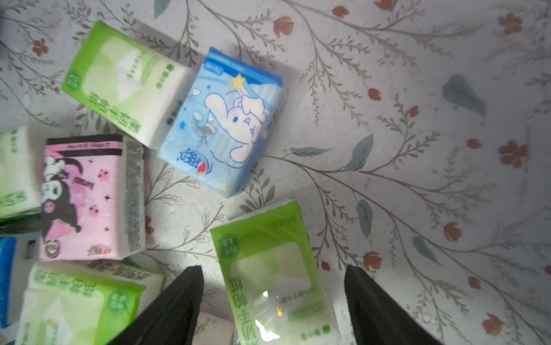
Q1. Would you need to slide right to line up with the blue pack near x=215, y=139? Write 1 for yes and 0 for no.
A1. 0

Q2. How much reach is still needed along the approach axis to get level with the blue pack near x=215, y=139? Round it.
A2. 5 cm

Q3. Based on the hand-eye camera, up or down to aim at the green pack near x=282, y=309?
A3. down

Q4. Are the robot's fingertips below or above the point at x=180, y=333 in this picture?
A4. above

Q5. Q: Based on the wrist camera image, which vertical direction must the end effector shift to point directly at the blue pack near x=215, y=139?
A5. up

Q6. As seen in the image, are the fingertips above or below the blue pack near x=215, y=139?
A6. below

